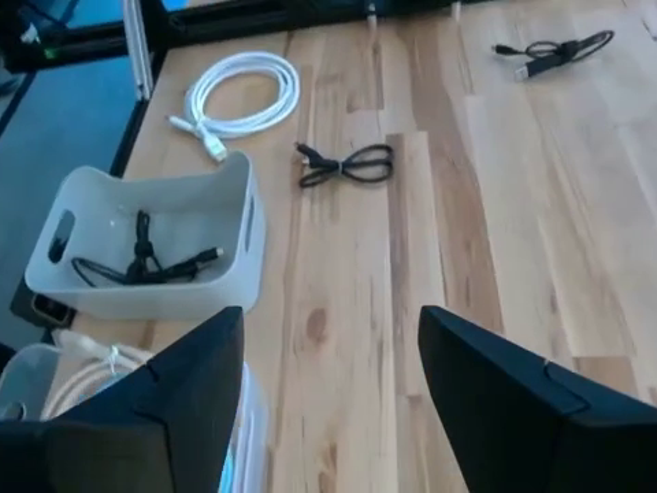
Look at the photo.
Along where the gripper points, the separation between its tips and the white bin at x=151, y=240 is 351 mm.
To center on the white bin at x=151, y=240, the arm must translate left.
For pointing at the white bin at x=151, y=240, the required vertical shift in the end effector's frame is down.
